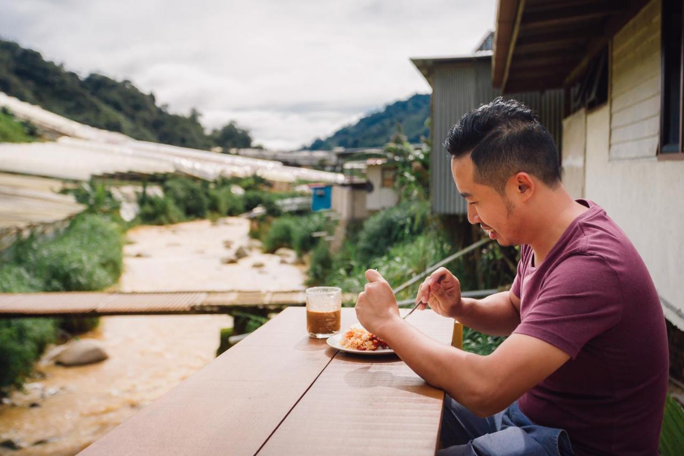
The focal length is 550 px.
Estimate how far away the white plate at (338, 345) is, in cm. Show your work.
Opposite edges: (332, 335), (391, 354)
Physical span ≈ 21.5 cm
Span in pixels = √((391 − 332)² + (354 − 335)²) = 62 px
Distance from the camera = focal length × physical span ÷ span in pixels = 550 × 21.5 ÷ 62 = 190.7 cm
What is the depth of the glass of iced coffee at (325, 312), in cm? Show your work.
Opposite edges: (323, 286), (323, 338)
Physical span ≈ 20.3 cm
Span in pixels = 338 − 286 = 52 px
Distance from the camera = focal length × physical span ÷ span in pixels = 550 × 20.3 ÷ 52 = 214.7 cm
